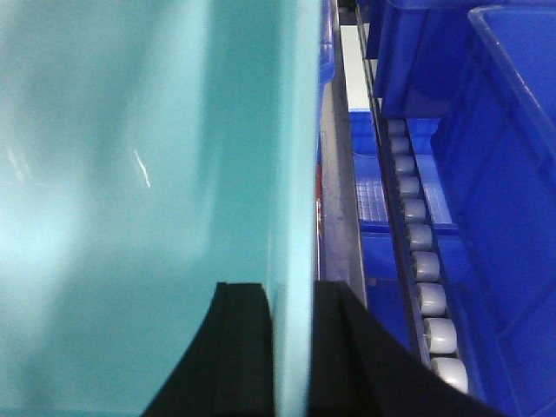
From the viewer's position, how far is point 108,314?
0.225 meters

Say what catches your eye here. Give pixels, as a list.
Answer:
- cyan bin wall (140,173)

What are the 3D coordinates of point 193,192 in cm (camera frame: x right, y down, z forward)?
(-4.8, -0.2, 24.4)

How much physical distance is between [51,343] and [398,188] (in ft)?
1.268

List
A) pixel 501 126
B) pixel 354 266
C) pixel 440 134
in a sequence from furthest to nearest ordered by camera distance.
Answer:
pixel 440 134
pixel 354 266
pixel 501 126

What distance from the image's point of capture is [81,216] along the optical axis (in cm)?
22.6

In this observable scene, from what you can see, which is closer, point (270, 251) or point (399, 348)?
point (399, 348)

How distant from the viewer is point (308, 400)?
75mm

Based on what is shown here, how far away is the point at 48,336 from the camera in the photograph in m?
0.221

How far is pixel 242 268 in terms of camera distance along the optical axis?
0.234m

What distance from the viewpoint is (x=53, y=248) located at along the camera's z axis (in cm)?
22.1

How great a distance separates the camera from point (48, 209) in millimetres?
222

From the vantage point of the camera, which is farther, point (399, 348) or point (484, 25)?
point (484, 25)

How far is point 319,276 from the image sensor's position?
43.1cm

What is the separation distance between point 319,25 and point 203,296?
0.157 m

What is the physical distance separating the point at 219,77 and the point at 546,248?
261 millimetres

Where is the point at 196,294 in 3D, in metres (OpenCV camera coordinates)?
(-0.043, 0.054, 0.232)

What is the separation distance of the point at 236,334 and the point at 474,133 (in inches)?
17.16
